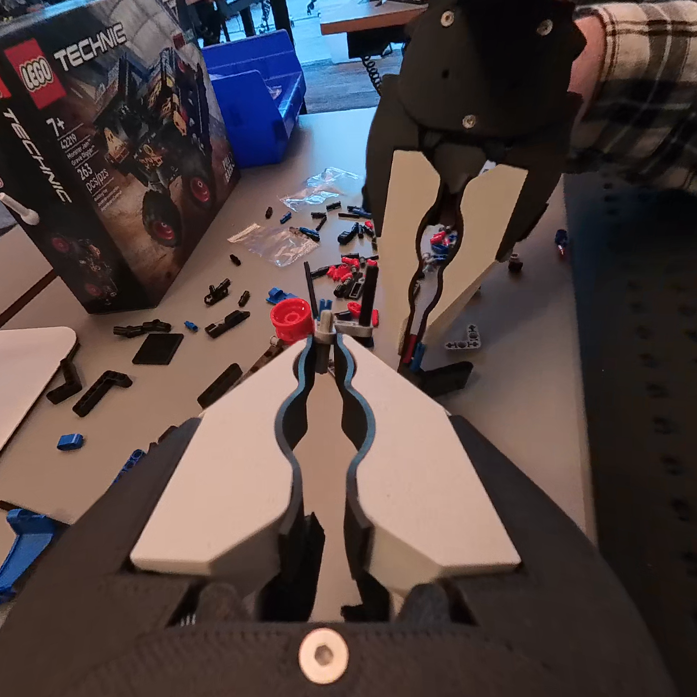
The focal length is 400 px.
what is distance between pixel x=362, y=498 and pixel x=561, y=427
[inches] 7.4
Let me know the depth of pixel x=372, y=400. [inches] 3.9
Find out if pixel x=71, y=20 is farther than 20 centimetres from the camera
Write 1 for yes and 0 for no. 1
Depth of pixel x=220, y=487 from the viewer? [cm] 7.3
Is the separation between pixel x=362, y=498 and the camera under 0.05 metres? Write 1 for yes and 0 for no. 0
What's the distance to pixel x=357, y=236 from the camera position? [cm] 39.1
